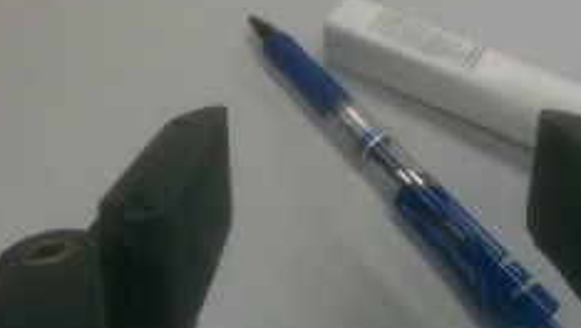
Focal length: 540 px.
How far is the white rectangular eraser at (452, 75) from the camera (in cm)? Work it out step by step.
Real size ≈ 2.3 cm
Edges: (440, 108), (466, 41)
Apparent size = √((466 - 440)² + (108 - 41)²) = 72 px
Depth = focal length × real size / apparent size = 540 × 2.3 / 72 = 17.2 cm
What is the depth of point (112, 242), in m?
0.066
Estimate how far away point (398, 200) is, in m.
0.154
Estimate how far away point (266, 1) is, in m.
0.219
